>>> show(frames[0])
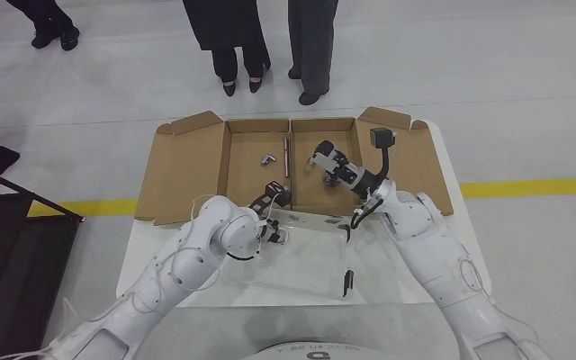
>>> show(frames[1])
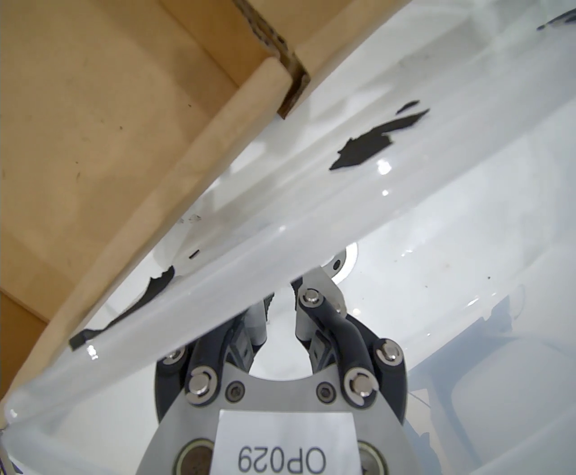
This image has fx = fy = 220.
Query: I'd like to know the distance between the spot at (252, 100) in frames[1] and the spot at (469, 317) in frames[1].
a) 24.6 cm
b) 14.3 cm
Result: a
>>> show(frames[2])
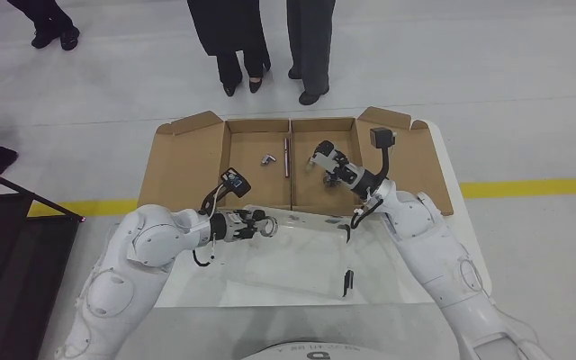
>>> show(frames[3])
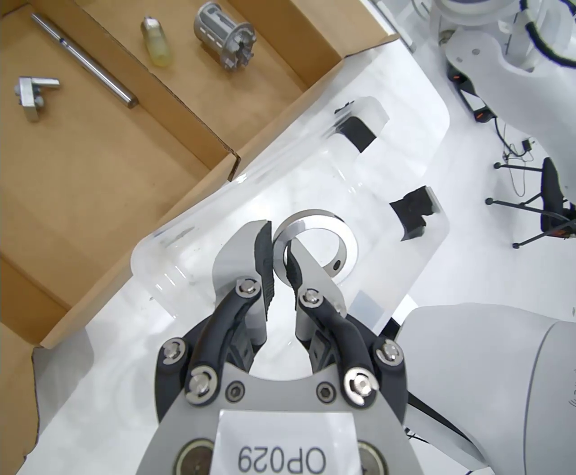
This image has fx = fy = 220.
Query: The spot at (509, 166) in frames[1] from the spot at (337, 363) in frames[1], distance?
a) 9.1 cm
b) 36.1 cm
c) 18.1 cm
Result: c
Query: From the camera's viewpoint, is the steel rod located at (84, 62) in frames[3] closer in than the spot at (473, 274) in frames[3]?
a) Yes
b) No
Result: a
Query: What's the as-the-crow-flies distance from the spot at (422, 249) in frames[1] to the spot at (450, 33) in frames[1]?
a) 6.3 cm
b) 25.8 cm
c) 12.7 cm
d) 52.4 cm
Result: c
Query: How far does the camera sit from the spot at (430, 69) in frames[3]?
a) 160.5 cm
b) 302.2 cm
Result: a
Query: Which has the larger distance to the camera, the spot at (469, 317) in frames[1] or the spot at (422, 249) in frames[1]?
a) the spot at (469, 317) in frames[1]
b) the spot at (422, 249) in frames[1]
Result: a
